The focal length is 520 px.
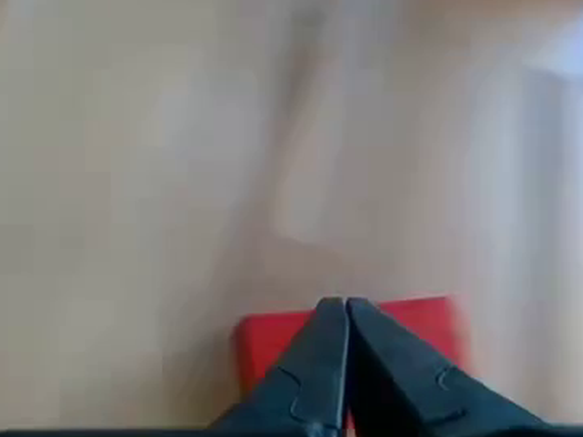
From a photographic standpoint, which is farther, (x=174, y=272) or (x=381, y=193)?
(x=381, y=193)

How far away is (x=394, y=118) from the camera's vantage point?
0.591 feet

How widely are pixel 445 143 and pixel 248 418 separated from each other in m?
0.145

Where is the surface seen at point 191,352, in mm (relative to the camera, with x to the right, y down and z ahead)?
(-25, 34, 132)

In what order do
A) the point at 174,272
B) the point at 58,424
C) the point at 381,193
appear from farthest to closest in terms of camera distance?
the point at 381,193 > the point at 174,272 > the point at 58,424

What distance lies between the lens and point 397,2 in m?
0.202

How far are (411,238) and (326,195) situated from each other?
31 mm

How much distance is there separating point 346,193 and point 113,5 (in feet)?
0.304

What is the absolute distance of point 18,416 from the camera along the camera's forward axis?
0.380 feet

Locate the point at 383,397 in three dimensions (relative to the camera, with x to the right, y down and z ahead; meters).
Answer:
(0.013, 0.025, 0.072)

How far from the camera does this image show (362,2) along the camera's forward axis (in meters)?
0.196

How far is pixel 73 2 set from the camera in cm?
15.9

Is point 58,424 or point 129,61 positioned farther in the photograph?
point 129,61

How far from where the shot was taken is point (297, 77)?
0.570 feet

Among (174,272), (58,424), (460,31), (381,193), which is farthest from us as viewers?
(460,31)

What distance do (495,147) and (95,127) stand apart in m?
0.136

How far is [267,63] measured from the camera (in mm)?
172

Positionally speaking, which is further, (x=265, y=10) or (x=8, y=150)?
(x=265, y=10)

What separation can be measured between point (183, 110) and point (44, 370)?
0.264 ft

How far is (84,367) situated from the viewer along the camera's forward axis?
0.123 metres

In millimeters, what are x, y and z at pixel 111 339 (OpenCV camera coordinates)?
(-44, 30, 127)

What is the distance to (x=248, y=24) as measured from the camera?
0.176 m

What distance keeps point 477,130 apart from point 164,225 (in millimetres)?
118
